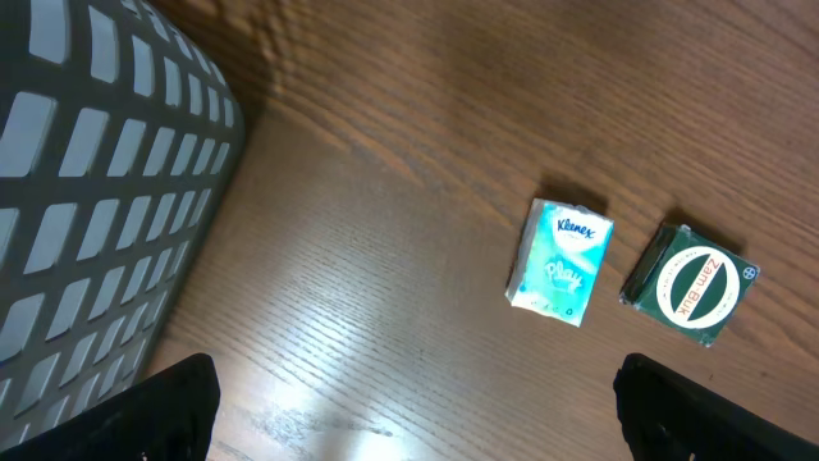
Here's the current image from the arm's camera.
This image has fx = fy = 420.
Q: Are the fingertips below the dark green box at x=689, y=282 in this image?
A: Yes.
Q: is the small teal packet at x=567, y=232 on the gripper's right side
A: yes
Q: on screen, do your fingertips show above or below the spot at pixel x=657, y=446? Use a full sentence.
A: The fingertips appear above the spot at pixel x=657, y=446 in the photo.
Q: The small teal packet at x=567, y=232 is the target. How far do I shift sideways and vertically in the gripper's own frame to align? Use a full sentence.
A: To line the gripper up with the small teal packet at x=567, y=232 in its own frame, it should move 10.2 cm right and 4.9 cm down.
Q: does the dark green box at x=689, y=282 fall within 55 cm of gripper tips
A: yes
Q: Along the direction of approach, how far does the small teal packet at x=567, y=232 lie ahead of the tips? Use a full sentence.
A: In the gripper's forward direction, the gap from the tips to the small teal packet at x=567, y=232 measures 17.5 cm.
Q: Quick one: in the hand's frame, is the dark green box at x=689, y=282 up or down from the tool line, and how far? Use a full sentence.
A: In the gripper frame, the vertical correction needed to align with the dark green box at x=689, y=282 is 8.0 cm down.
